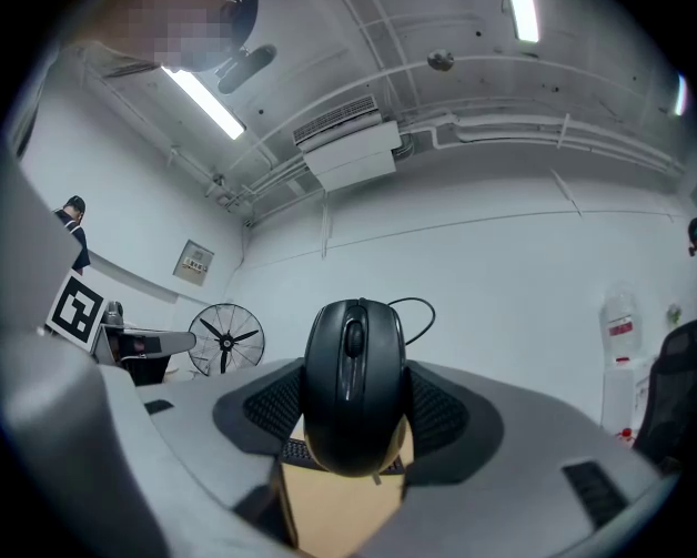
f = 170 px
How far off is point (209,262) from whoever took this picture?
a. 144 cm
b. 211 cm
b
Quick one: depth of point (448,161)?
a. 151 cm
b. 85 cm
a
Is point (243,357) nearer than 400 cm to the camera or not?
a. No
b. Yes
b
